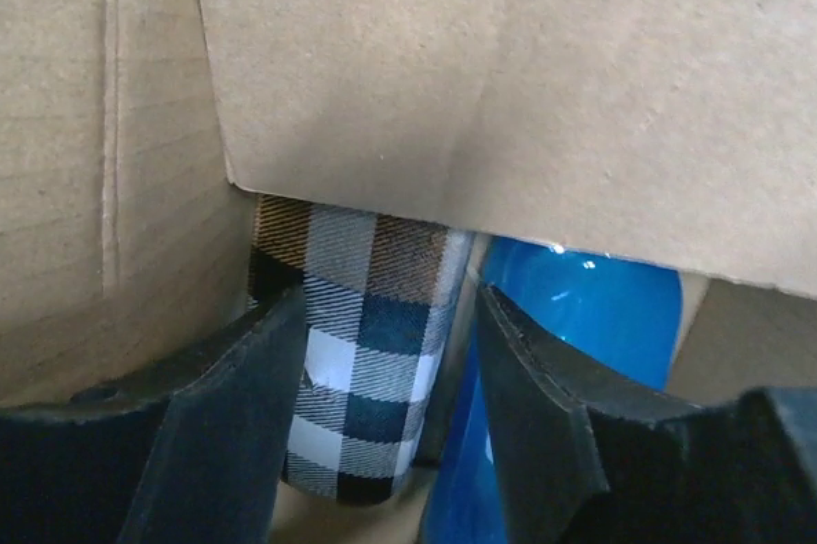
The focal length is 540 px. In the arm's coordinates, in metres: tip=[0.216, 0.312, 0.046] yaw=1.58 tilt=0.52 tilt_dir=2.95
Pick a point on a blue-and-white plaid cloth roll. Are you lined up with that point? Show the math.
Blue-and-white plaid cloth roll: pixel (363, 340)
Spot straight below the gripper: (387, 293)
Error right in the image: about -0.007 m
Error up in the image: about -0.016 m
Image right, in the arm's axes = (cos(yaw), sin(yaw)) = (cos(1.58), sin(1.58)) = (-0.009, 1.000)
Image up, in the arm's axes = (-sin(yaw), cos(yaw)) = (-1.000, -0.009)
Move = error right * image right + error up * image up = -0.007 * (-0.009, 1.000) + (-0.016) * (-1.000, -0.009) = (0.016, -0.007) m
New position = tip + move = (0.216, 0.312) + (0.016, -0.007) = (0.232, 0.305) m
Length of the move = sqrt(0.016^2 + (-0.007)^2) = 0.017 m
Lined up (within 0.02 m)? 0.017 < 0.02, so yes
